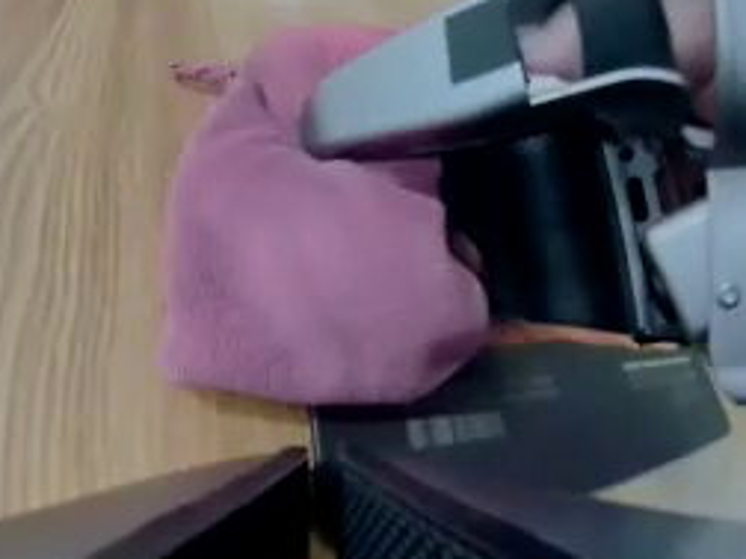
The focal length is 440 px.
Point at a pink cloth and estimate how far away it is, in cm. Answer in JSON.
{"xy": [315, 279], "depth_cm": 11.0}
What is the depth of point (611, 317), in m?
0.12
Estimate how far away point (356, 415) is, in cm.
12.5
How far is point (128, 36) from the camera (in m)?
0.19
